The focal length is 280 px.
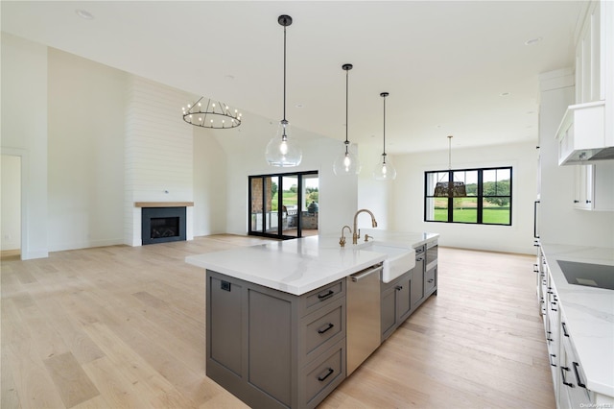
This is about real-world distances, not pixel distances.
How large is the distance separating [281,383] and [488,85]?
423 centimetres

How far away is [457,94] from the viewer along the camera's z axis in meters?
4.05

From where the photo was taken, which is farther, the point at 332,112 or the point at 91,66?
the point at 91,66

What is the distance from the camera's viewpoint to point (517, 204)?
721 cm

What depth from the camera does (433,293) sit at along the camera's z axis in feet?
13.0

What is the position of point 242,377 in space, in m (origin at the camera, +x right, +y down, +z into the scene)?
(-0.44, 1.17, 1.90)

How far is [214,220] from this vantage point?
10.4 meters

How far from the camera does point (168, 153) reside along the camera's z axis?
329 inches

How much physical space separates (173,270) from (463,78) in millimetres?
5513

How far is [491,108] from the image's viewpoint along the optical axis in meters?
4.64

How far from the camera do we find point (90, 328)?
2898mm

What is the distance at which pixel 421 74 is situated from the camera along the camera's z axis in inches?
135

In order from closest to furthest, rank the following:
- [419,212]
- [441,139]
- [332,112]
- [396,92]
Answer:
[396,92] < [332,112] < [441,139] < [419,212]

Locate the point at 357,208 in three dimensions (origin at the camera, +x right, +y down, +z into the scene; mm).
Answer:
(1328, 114, 7410)

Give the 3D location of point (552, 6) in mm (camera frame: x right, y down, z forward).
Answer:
(1930, -1560, 2213)

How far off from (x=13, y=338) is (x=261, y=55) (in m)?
3.70

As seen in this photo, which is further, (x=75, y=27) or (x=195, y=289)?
(x=195, y=289)

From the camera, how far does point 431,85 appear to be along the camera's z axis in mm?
3762

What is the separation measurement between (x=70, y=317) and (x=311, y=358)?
3085 millimetres

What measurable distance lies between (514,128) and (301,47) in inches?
205

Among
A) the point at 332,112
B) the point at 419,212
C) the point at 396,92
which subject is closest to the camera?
the point at 396,92

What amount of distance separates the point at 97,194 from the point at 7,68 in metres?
3.18

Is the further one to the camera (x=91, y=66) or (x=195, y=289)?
(x=91, y=66)
